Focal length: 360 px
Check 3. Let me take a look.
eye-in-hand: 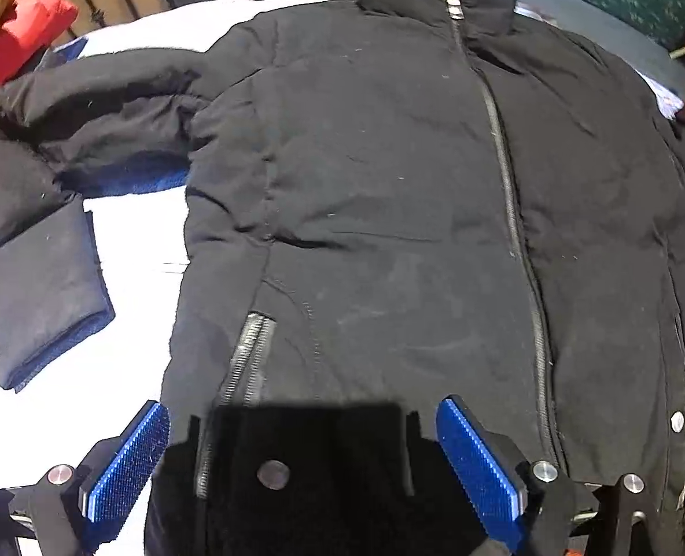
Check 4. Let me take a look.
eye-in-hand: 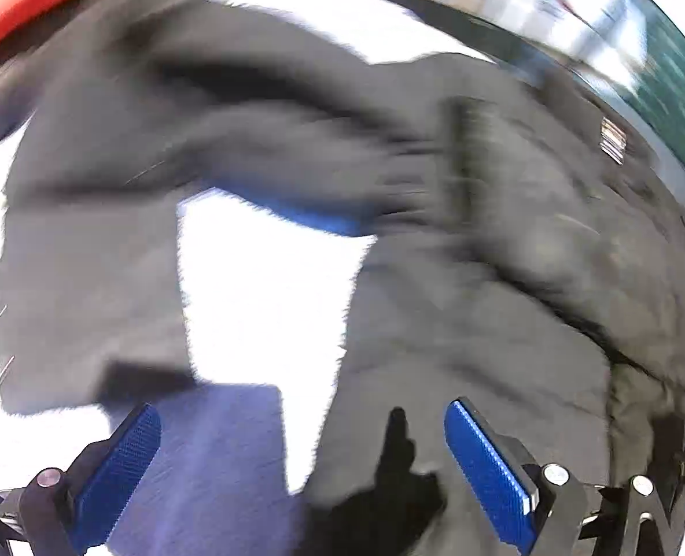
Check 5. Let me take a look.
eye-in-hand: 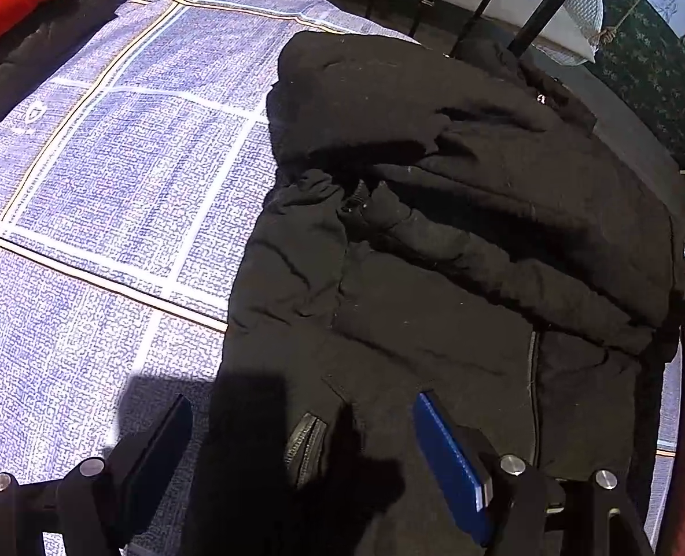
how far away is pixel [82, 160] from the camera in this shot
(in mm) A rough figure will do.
Pixel [82, 160] sits about 192 millimeters away.
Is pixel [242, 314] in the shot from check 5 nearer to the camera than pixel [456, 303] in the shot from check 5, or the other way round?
Pixel [242, 314] in the shot from check 5 is closest.
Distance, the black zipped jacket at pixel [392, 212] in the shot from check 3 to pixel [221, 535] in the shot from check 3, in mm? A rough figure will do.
About 203 millimeters.
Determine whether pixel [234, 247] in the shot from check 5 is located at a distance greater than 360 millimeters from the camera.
no
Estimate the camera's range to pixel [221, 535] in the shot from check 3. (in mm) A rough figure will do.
131 millimeters or so.
